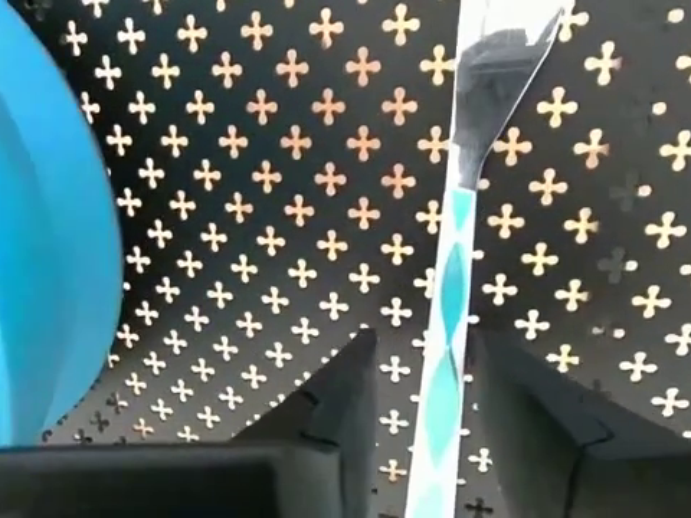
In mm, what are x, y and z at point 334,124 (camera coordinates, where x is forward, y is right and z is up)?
(101, -2, 29)

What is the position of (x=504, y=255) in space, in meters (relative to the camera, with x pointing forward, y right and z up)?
(0.099, 0.035, 0.001)

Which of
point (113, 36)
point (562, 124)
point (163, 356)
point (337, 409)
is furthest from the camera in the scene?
point (163, 356)

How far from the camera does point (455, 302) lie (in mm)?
103

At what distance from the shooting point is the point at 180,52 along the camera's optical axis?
10.6cm

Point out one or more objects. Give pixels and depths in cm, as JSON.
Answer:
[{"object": "thin blue-and-white fork", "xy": [449, 272], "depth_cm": 10.2}]

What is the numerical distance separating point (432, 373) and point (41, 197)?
0.295 feet

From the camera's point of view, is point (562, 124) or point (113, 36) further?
point (113, 36)

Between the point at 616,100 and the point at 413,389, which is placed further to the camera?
the point at 413,389

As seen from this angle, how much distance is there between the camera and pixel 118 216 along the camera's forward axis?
0.12 metres

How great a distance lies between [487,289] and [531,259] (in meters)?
0.01

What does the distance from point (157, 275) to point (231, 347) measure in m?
0.03

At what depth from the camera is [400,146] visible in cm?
9.8

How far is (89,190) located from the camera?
4.32 inches

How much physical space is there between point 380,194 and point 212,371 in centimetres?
7.0

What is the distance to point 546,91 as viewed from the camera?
0.286ft

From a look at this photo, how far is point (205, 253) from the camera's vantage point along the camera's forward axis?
4.76 inches

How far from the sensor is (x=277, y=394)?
0.13 meters
